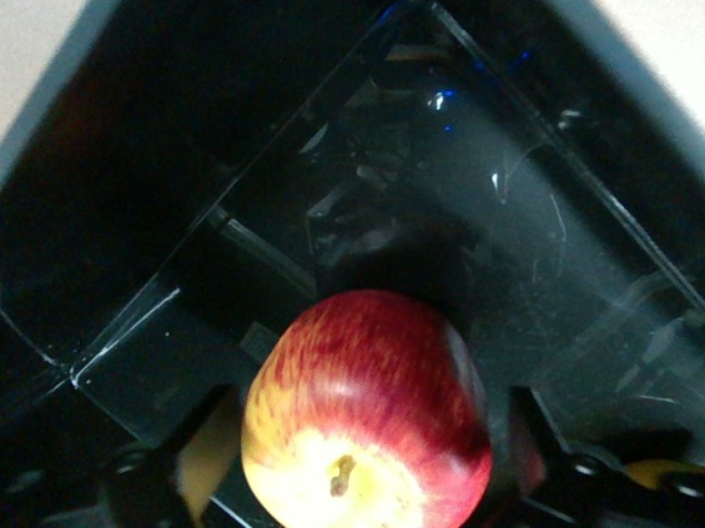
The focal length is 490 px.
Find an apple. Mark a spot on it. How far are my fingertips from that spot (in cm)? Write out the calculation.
Where the fingertips would meet: pixel (372, 416), depth ≈ 16.4 cm
Apple: pixel (364, 422), depth ≈ 11.7 cm
Forward = object depth - fingertip depth = 11.7 - 16.4 = -4.7 cm
Right of the fingertips ≈ 0.1 cm
Down from the fingertips ≈ -1.6 cm
Total distance = sqrt(forward^2 + right^2 + down^2) = sqrt((-4.7)^2 + 0.1^2 + (-1.6)^2) = 5.0 cm
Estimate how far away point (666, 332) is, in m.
0.17
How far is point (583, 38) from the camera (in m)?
0.14
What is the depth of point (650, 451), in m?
0.19
